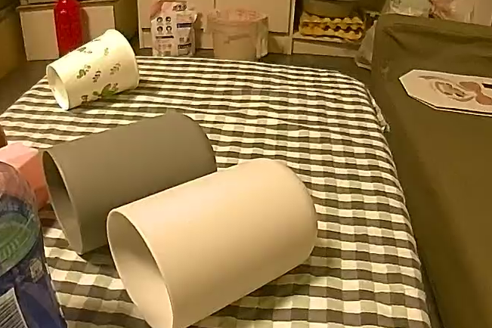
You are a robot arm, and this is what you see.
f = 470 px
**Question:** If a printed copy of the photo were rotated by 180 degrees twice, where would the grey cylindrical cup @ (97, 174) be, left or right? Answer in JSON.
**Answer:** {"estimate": "left"}

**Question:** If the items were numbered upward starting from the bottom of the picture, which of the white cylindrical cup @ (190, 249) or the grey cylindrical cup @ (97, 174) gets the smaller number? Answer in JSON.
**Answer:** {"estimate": "the white cylindrical cup"}

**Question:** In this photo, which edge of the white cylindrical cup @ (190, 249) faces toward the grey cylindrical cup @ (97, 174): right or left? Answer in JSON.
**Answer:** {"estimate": "left"}

